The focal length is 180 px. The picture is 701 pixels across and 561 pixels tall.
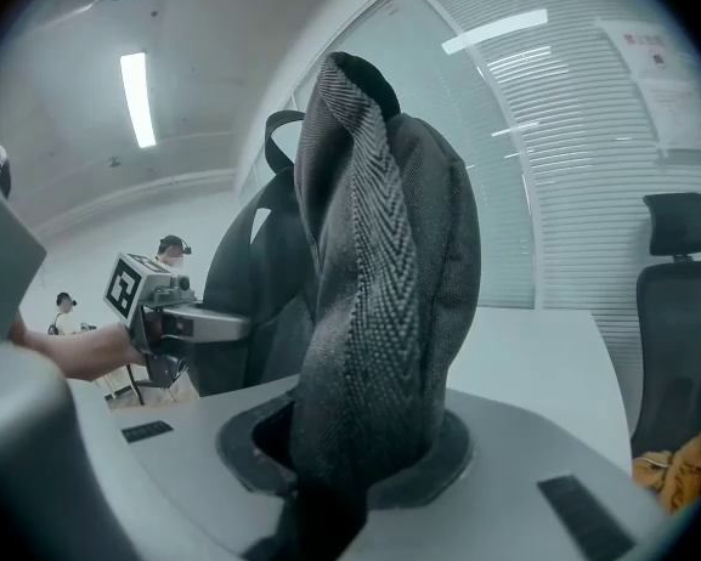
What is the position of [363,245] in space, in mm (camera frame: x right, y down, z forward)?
(5, -12, 62)

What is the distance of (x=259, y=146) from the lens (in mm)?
1591

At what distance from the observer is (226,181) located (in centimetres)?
253.2

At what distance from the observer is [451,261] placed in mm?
64

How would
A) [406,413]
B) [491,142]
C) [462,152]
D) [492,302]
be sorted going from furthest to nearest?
[492,302] > [462,152] > [491,142] > [406,413]

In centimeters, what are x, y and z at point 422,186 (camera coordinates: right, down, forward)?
(2.8, -3.7, 6.5)

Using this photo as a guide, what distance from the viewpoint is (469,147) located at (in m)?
0.510

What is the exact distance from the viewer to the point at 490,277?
2.016 feet

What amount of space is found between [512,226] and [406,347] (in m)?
0.738

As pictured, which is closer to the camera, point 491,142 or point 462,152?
point 491,142

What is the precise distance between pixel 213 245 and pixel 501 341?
342.7cm

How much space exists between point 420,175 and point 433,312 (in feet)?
0.175

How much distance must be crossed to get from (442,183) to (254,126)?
2.522 m

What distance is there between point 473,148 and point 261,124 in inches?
78.99

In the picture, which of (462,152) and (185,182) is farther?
(185,182)

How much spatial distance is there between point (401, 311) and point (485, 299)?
795 mm

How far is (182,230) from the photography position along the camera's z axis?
7.406ft

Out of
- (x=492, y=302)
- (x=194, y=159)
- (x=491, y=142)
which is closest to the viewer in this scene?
(x=491, y=142)

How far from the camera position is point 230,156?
7.783 feet

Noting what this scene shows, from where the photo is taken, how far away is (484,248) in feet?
1.983

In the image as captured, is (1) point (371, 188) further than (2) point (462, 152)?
No

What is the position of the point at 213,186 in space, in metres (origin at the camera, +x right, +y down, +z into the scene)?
(-2.308, -1.597, 2.454)

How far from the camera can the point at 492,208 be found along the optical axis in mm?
536
